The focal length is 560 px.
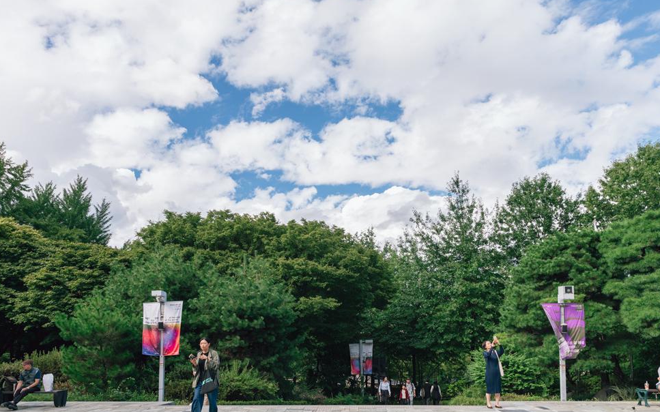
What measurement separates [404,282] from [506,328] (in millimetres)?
10620

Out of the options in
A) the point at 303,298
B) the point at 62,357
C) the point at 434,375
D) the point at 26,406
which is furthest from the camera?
the point at 434,375

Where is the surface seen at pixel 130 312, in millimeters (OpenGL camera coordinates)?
(-6334, -3378, -18032)

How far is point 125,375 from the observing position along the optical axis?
17152 mm

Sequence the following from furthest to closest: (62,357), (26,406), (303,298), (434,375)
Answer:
1. (434,375)
2. (303,298)
3. (62,357)
4. (26,406)

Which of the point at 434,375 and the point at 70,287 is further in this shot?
the point at 434,375

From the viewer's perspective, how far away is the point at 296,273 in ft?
100

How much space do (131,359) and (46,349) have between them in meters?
16.5

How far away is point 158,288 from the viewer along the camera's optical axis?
18.7m

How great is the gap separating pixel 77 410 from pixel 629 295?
16734 millimetres

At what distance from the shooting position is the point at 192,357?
11066 millimetres

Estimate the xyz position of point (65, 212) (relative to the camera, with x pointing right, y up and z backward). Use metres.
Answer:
(-23.33, -0.58, -50.13)

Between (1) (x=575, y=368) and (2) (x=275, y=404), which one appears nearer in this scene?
(2) (x=275, y=404)

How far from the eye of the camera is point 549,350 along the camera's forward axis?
61.8ft

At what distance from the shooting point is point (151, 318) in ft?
49.1

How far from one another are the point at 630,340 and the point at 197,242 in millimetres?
22978

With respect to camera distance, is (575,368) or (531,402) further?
(575,368)

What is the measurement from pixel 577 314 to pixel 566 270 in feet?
14.7

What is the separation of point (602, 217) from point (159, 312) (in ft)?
99.7

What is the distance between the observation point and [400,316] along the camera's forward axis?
30.4 meters

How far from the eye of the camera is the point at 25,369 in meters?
14.2

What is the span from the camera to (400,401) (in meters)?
28.1

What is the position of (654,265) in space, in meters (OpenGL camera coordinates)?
(10.58, -1.92, -18.01)
